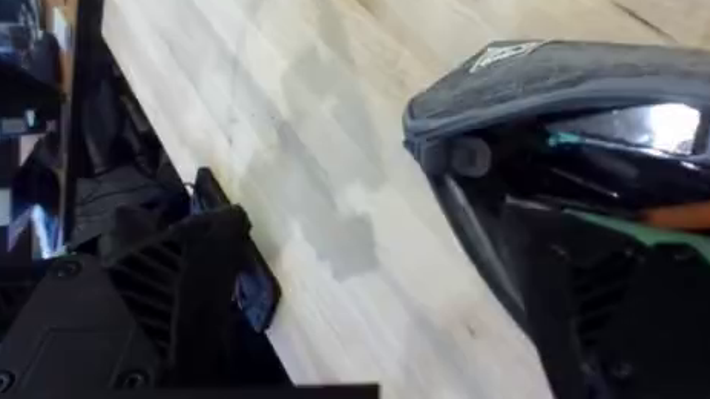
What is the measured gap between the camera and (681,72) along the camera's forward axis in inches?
6.18

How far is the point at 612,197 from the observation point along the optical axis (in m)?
0.24

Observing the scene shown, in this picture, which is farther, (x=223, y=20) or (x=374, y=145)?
(x=223, y=20)

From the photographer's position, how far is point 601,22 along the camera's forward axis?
0.27 m

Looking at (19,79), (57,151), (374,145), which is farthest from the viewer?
(57,151)

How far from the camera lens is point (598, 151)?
0.25 m

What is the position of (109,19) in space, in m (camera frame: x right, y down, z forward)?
(-0.395, -0.291, 0.904)

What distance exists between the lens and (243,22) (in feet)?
1.83

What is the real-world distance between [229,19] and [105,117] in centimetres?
250.4

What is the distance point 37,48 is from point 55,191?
41.7 cm

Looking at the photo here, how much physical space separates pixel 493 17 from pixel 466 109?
0.395ft

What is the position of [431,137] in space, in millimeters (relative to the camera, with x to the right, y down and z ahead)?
(33, -27, 240)

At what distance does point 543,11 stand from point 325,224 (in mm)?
261

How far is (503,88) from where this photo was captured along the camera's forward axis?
8.59 inches

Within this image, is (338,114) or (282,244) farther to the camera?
(282,244)

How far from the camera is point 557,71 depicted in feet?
0.65

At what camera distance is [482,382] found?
0.36 metres

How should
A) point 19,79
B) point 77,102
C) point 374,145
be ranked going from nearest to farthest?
point 19,79, point 374,145, point 77,102

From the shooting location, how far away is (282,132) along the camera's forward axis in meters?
0.52

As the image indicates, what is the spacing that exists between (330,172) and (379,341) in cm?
14.2

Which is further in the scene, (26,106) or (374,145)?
(374,145)

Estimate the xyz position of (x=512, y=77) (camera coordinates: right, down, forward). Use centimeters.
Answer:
(6.3, -4.9, 22.2)

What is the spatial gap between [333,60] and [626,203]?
271 millimetres
